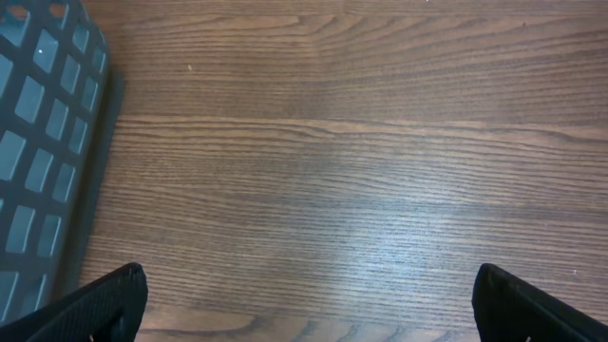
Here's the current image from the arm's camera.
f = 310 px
(1) How far back from the lens is the grey plastic basket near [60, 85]?
(A) 4.7 centimetres (B) 12.4 centimetres (C) 7.7 centimetres (D) 20.2 centimetres
Solution: (D)
(2) Gripper-frame vertical error to the grey plastic basket?
(A) 3.5 centimetres up (B) 3.5 centimetres down
Solution: (A)
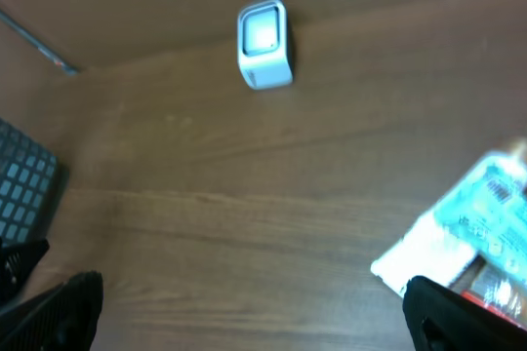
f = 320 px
(3) How far back from the lens is the teal packet?
(A) 90.4 centimetres (B) 28.9 centimetres (C) 51.1 centimetres
Solution: (B)
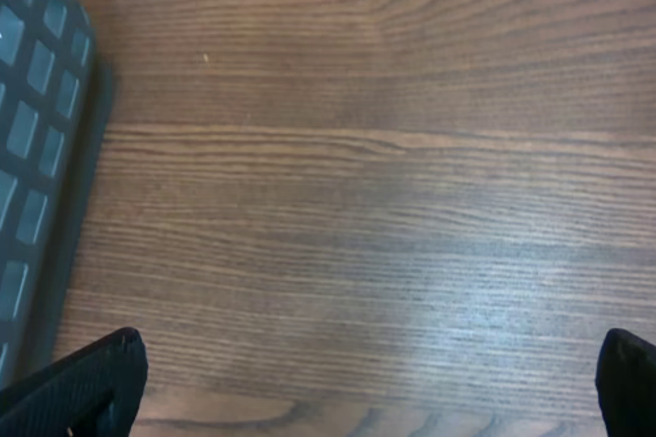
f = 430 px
(4) How far back from the lens is the grey plastic basket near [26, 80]?
(A) 20.2 centimetres (B) 9.8 centimetres
Solution: (A)
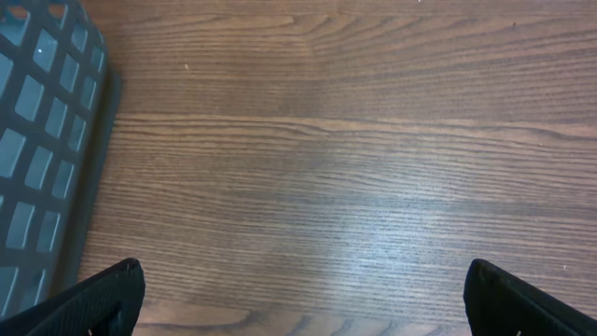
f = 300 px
(5) How far back from the lens is the grey plastic basket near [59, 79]?
(A) 20.2 centimetres (B) 11.0 centimetres
Solution: (A)
